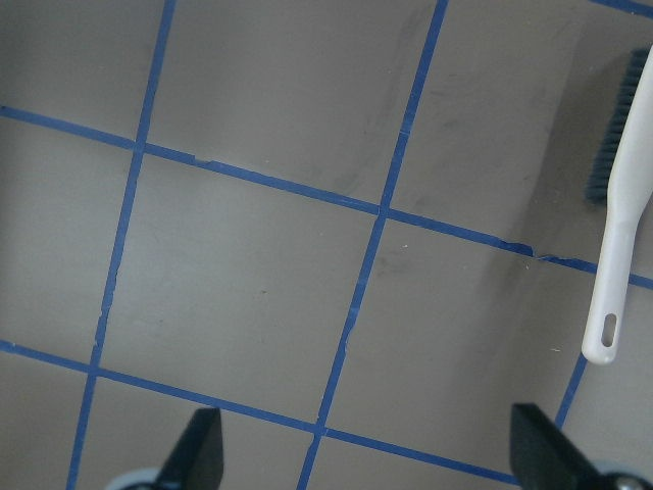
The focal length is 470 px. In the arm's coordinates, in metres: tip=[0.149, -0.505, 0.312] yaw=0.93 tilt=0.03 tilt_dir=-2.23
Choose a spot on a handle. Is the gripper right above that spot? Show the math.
Handle: pixel (610, 283)
Where the gripper would land: (350, 274)
Error right in the image ≈ 0.217 m
Error up in the image ≈ 0.002 m
Image right, in the arm's axes = (cos(yaw), sin(yaw)) = (cos(0.93), sin(0.93)) = (0.598, 0.802)
Image up, in the arm's axes = (-sin(yaw), cos(yaw)) = (-0.802, 0.598)
Move = error right × image right + error up × image up = 0.217 × (0.598, 0.802) + 0.002 × (-0.802, 0.598) = (0.128, 0.175) m
Goal = tip + move = (0.149, -0.505) + (0.128, 0.175) = (0.277, -0.330) m
Distance to move = √(0.128² + 0.175²) = 0.217 m
Lined up (within 0.02 m)? 0.217 ≥ 0.02, so no
